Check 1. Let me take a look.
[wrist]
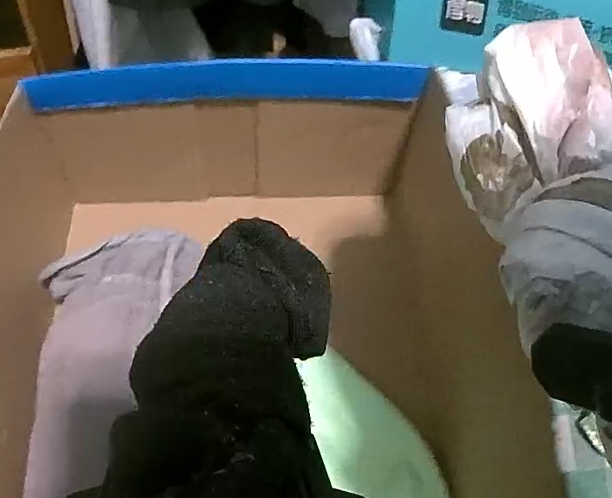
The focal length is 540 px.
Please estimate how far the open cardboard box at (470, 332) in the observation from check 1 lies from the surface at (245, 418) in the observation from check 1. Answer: 17.2cm
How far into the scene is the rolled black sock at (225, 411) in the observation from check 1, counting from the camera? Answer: 8.9cm
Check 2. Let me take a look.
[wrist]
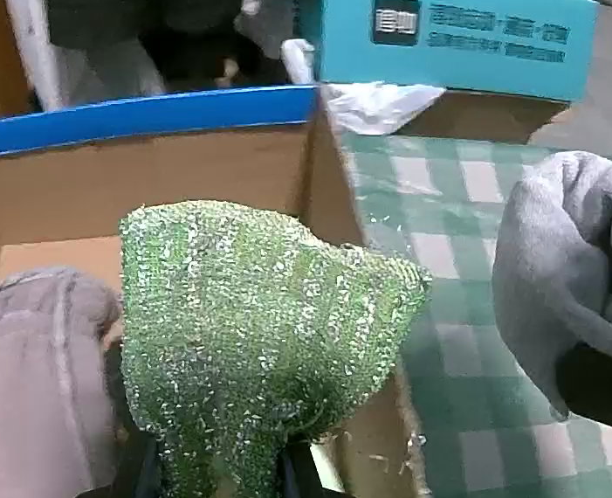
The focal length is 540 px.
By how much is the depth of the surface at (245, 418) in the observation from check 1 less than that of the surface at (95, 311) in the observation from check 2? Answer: 18.0cm
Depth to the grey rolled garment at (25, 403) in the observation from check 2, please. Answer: 22.2cm
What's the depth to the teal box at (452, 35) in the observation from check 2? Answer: 52.6cm
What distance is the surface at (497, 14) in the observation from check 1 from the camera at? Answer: 50.3cm
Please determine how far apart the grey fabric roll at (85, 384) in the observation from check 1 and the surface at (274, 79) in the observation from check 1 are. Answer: 17.7cm
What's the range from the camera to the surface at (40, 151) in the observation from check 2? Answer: 27.5cm
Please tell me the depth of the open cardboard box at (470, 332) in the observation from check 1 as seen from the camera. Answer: 23.7cm
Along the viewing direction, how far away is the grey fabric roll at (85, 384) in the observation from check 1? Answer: 21.8cm
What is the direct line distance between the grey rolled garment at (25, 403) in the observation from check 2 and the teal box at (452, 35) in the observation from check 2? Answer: 51.9cm
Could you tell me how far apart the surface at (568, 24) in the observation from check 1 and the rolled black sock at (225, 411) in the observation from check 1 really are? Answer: 14.8cm
